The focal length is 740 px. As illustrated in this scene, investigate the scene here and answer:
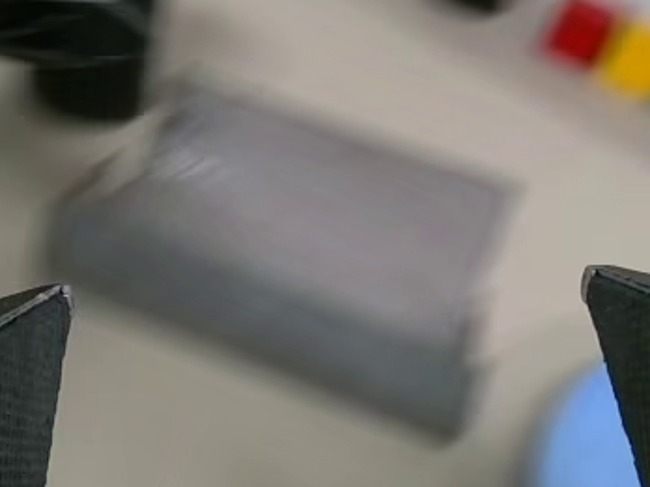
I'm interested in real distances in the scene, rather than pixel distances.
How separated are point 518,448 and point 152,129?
20.2 cm

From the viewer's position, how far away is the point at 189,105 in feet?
0.97

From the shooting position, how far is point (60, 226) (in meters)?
0.22

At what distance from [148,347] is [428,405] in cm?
9.2

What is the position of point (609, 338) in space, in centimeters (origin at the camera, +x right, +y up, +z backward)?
(3.7, -1.2, -9.9)

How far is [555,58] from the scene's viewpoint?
20.95 inches

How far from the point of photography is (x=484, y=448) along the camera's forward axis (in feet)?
0.81

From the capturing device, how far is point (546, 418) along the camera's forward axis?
0.26 m

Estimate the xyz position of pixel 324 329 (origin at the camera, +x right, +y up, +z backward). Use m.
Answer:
(-0.001, -0.027, -0.230)

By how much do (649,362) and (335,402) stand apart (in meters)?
0.16

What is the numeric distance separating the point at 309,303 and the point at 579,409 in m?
0.09

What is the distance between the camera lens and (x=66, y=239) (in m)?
0.23

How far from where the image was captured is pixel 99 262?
23.1 centimetres

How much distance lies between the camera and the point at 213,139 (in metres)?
0.30

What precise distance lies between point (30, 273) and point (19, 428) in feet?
0.60

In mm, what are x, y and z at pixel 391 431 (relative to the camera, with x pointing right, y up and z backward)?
(21, -61, -241)

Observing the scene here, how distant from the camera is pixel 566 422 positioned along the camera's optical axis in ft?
0.78
